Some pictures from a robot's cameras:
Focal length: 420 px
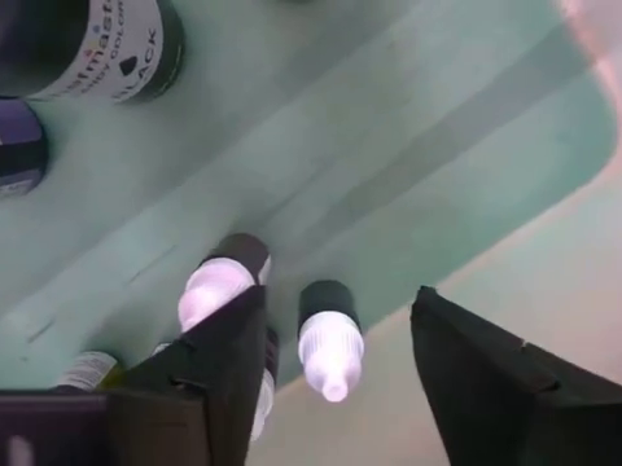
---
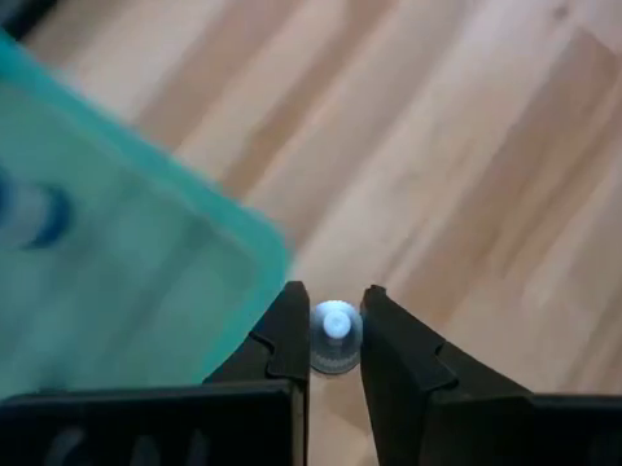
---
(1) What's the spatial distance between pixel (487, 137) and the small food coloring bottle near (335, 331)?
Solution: Approximately 208 millimeters.
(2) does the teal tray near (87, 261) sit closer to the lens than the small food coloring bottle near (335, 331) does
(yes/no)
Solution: No.
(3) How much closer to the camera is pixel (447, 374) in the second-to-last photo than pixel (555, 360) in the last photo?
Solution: 161 millimeters.
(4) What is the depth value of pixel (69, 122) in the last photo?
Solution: Approximately 216 millimeters.
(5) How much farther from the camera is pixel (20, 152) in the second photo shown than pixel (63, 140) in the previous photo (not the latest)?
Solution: 82 millimeters.
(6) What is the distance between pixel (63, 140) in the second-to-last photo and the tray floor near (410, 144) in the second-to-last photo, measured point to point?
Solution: Approximately 107 millimeters.
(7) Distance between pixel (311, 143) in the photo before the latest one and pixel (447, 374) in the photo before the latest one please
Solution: Approximately 77 millimeters.
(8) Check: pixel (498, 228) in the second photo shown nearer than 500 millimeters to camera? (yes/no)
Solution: Yes.
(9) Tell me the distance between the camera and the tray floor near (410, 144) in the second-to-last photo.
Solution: Approximately 131 millimeters.
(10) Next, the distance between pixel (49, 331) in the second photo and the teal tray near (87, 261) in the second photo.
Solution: Approximately 39 millimeters.
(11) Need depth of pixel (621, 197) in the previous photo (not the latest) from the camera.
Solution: Approximately 136 millimeters.
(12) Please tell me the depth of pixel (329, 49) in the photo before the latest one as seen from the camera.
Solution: Approximately 123 millimeters.
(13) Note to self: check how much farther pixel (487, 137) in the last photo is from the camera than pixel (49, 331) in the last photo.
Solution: Approximately 49 millimeters.
